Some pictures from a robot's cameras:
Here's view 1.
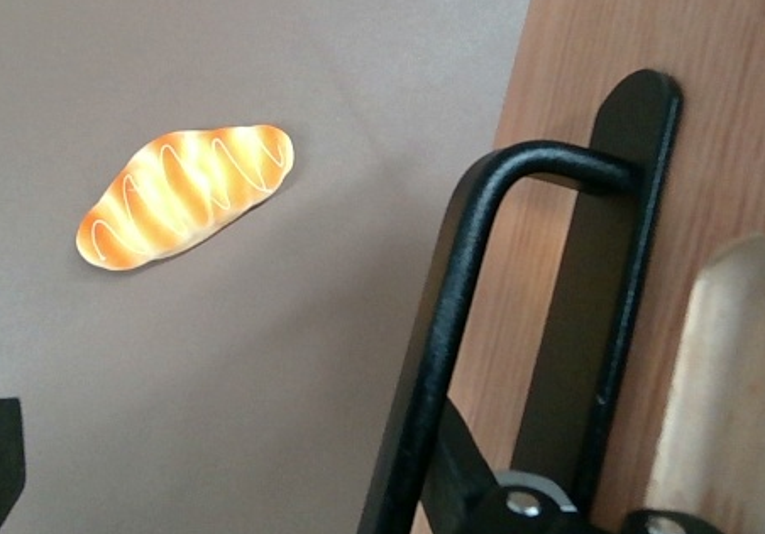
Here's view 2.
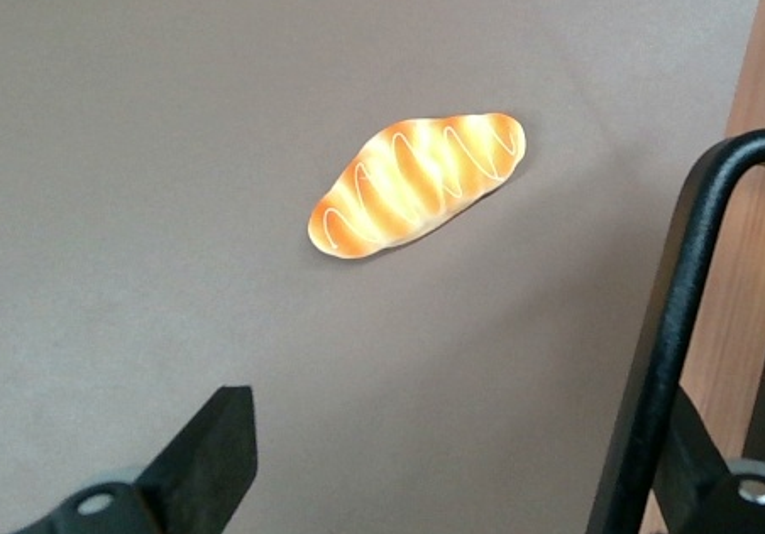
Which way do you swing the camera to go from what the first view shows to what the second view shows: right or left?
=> left
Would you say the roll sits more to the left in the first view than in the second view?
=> yes
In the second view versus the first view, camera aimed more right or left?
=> left
